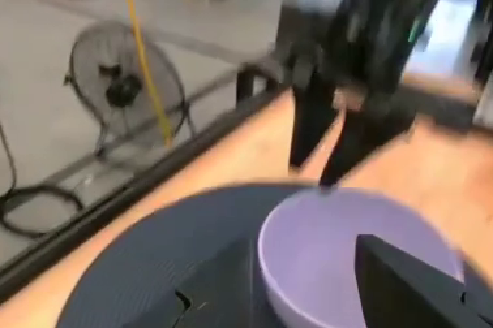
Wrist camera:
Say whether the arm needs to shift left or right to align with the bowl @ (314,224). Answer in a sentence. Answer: Relative to my fingers, the bowl @ (314,224) is on my right.
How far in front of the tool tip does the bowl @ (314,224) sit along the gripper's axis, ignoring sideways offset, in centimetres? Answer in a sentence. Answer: The forward offset of the bowl @ (314,224) from the gripper's fingertips along the gripper's axis is 24.0 centimetres.
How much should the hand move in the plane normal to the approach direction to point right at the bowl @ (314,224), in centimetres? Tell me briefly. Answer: It's 3.6 centimetres right and 11.2 centimetres down.
